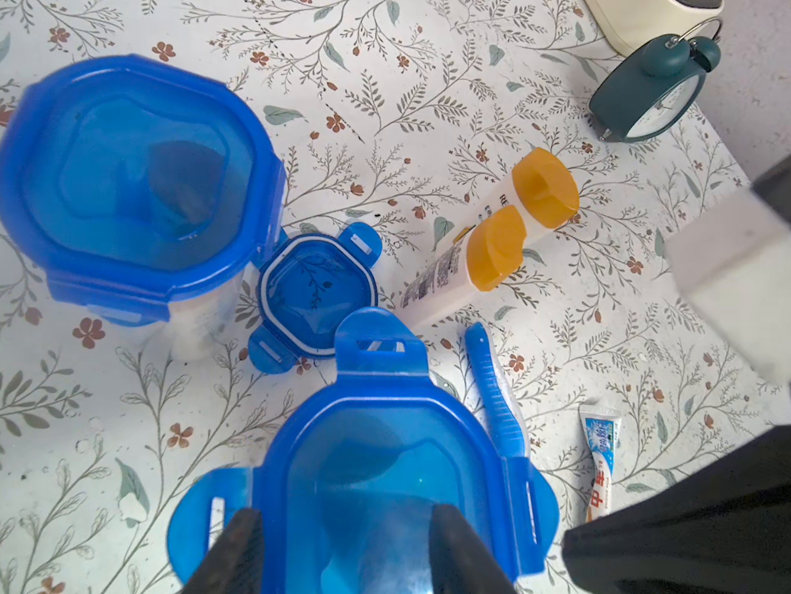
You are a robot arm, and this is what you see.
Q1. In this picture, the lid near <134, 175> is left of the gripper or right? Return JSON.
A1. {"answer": "left"}

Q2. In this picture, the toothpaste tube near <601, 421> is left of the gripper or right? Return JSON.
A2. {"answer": "right"}

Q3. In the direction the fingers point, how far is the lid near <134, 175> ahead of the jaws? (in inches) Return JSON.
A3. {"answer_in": 3.2}

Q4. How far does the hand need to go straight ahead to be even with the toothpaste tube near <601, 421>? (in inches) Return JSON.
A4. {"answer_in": 7.0}

